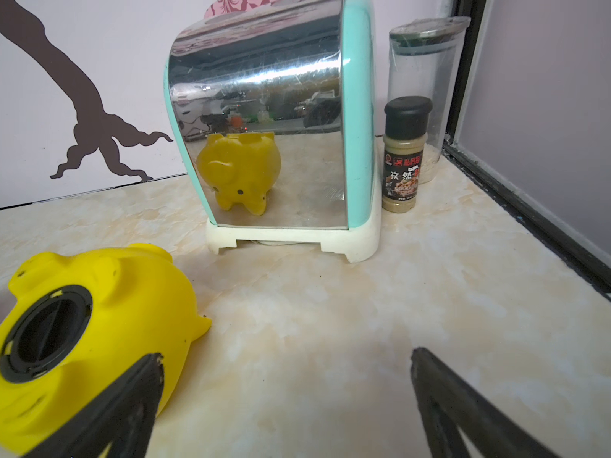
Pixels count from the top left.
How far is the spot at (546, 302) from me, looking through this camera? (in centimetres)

approximately 21 centimetres

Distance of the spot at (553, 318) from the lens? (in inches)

approximately 8 inches

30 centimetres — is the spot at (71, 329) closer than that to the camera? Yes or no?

yes

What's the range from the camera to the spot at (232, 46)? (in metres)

approximately 0.18 metres

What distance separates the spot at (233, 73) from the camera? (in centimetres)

approximately 18 centimetres

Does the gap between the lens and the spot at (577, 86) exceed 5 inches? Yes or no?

yes

